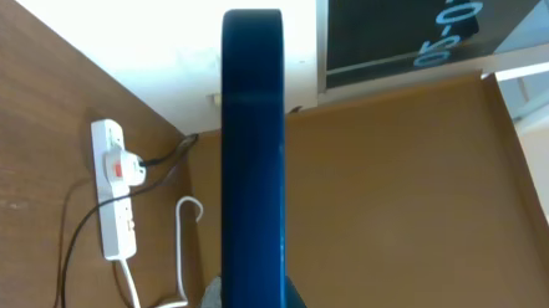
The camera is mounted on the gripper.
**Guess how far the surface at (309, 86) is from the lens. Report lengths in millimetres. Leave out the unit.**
918

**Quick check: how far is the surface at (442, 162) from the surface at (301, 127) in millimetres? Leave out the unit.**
349

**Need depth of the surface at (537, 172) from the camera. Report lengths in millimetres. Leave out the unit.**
2067

